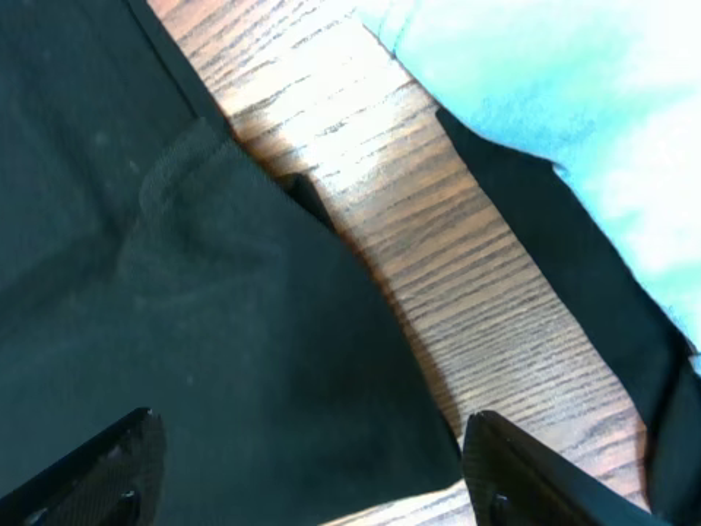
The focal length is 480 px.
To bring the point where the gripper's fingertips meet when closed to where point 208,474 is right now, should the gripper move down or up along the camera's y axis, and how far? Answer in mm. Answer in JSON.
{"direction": "down", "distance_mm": 55}

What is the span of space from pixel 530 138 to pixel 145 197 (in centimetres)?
13.0

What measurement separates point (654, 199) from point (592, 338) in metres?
0.050

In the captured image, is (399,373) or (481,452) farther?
(399,373)

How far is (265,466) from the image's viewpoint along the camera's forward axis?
0.192 meters

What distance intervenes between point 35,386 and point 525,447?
0.675 feet

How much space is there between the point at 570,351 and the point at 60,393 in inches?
8.05

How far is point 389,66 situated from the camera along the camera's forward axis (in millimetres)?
149

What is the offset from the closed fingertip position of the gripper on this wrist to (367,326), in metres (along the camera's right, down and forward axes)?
(0.014, -0.012, 0.077)

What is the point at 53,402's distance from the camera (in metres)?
0.198

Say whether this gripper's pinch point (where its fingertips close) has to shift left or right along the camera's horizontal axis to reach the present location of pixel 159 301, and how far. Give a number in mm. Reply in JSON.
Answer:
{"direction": "left", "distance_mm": 66}

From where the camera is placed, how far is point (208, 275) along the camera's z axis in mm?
173

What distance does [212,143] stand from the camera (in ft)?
0.525

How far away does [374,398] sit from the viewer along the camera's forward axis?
6.98 inches

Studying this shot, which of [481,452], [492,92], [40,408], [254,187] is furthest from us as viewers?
[40,408]

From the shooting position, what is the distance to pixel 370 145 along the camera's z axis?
15.6 cm

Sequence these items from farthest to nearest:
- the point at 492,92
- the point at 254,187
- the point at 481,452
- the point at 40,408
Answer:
the point at 40,408
the point at 254,187
the point at 492,92
the point at 481,452

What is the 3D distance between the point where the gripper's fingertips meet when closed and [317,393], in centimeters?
8.8

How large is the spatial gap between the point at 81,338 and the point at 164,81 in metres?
0.110

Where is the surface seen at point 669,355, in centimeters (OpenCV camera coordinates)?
(10.3, 3.0, 16.1)

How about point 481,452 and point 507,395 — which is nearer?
point 481,452

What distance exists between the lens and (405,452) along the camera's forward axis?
18.1 cm

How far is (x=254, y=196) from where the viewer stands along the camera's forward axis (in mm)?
163

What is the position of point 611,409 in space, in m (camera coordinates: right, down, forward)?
(0.091, 0.051, 0.172)

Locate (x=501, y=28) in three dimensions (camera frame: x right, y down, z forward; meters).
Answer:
(0.042, -0.065, 0.135)

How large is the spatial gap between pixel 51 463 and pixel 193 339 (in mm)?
101

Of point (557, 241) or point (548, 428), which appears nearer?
point (557, 241)
